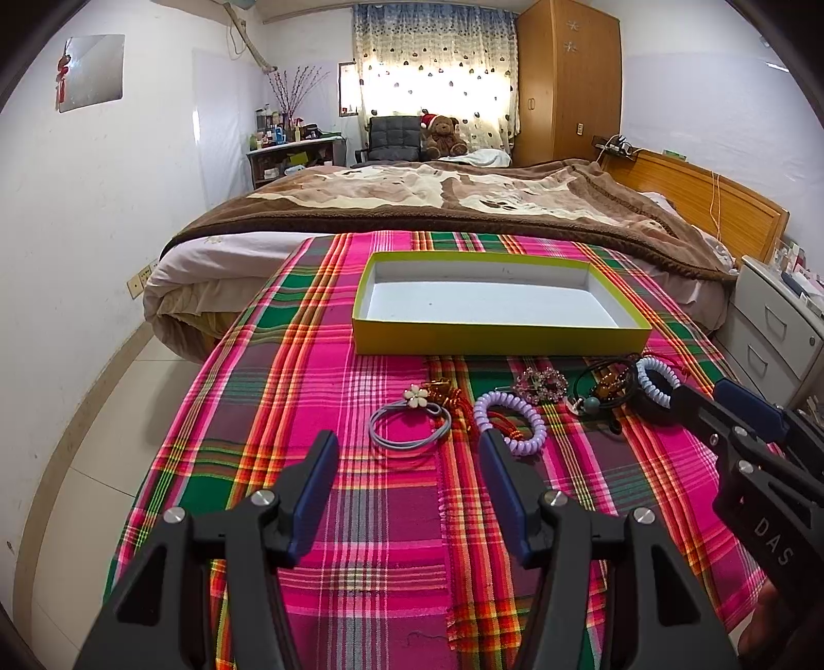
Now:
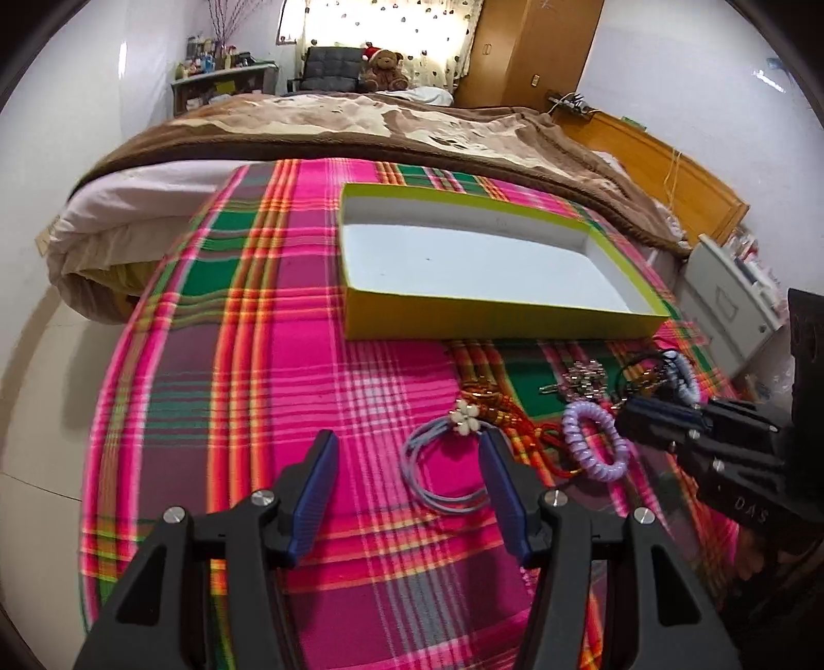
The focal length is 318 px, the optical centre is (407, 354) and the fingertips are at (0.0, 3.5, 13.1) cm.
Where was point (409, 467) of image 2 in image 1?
[373, 424]
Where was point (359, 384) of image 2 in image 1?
[357, 378]
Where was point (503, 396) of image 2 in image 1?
[455, 388]
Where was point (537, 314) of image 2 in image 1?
[507, 332]
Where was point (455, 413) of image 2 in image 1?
[408, 392]
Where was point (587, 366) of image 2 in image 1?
[542, 372]
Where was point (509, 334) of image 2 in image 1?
[483, 352]
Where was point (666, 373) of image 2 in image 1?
[627, 375]
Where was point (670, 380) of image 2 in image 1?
[632, 381]
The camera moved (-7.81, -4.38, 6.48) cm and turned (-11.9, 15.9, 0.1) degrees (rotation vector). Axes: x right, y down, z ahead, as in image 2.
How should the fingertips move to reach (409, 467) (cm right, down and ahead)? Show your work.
Same point in image 1: (373, 424)
Lens distortion: small
Corrected for the turn = (373, 424) rotated by (11.9, -15.9, -0.1) degrees = (280, 359)
Parallax in x = 280 − 409 = -129 px
Pixels from centre = 280 − 407 = -127 px
Depth = (focal length × move right − pixels from centre × move ahead) ÷ parallax = (318 × (-7.81) − (-127) × 6.48) ÷ (-129) = (-2483.58 − (-822.96)) ÷ (-129) = -1660.62 ÷ (-129) = 12.9 cm
Right of the camera ≈ 0.1 cm
Down from the camera ≈ 4.8 cm
From the fingertips = (right, down, depth) − fingertips = (0.1, 4.8, 12.9) − (0.0, 3.5, 13.1) = (0.1, 1.3, -0.2) cm
Between the fingers? maybe
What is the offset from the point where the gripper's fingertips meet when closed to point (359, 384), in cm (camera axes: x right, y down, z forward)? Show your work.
Same point in image 1: (357, 378)
Lens distortion: small
Corrected for the turn = (357, 378) rotated by (11.9, -15.9, -0.1) degrees = (259, 311)
Parallax in x = 259 − 359 = -100 px
Pixels from centre = 259 − 407 = -148 px
Depth = (focal length × move right − pixels from centre × move ahead) ÷ parallax = (318 × (-7.81) − (-148) × 6.48) ÷ (-100) = (-2483.58 − (-959.04)) ÷ (-100) = -1524.54 ÷ (-100) = 15.2 cm
Right of the camera = (x − centre x) × depth ÷ focal length = (359 − 407) × 15.2 ÷ 318 = -2.3 cm
Down from the camera = (y − centre y) × depth ÷ focal length = (384 − 354) × 15.2 ÷ 318 = 1.4 cm
From the fingertips = (right, down, depth) − fingertips = (-2.3, 1.4, 15.2) − (0.0, 3.5, 13.1) = (-2.3, -2.1, 2.1) cm
Between the fingers? no
